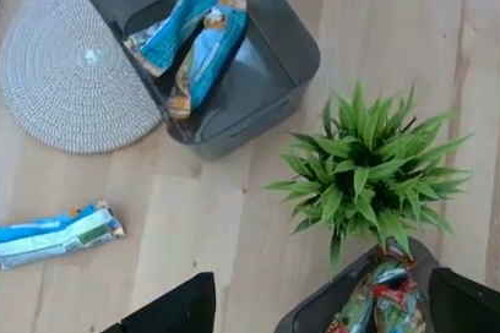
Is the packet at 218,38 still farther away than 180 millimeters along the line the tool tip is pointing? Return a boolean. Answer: True
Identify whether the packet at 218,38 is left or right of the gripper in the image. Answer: Left
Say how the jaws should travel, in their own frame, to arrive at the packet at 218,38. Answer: 72 millimeters to the left, 84 millimeters up, 312 millimeters forward
